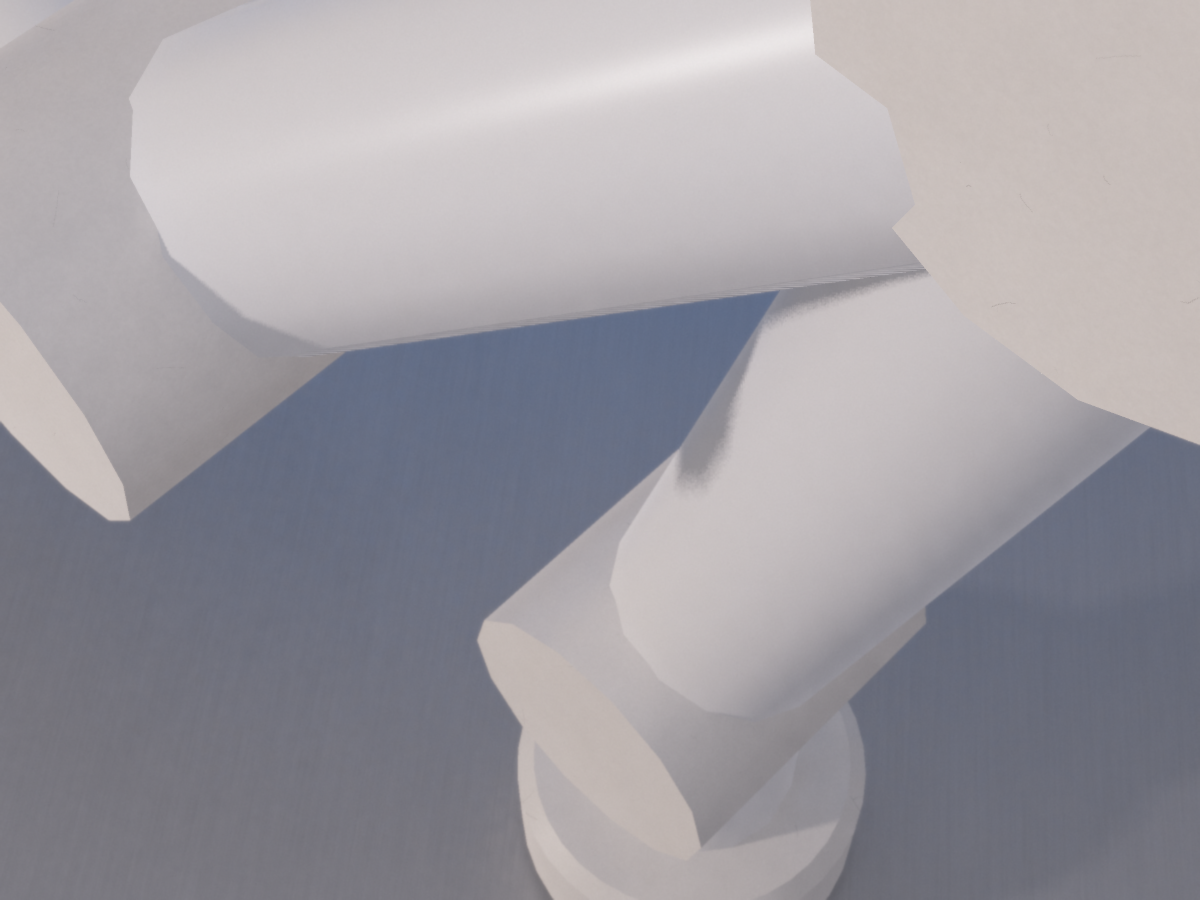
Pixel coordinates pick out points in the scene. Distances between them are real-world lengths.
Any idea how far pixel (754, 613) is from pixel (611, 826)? 15.1 cm
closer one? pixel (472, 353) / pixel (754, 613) pixel (754, 613)
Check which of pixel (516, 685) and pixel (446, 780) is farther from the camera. pixel (446, 780)
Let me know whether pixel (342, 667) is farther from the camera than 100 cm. no
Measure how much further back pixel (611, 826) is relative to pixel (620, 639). 8.3 cm
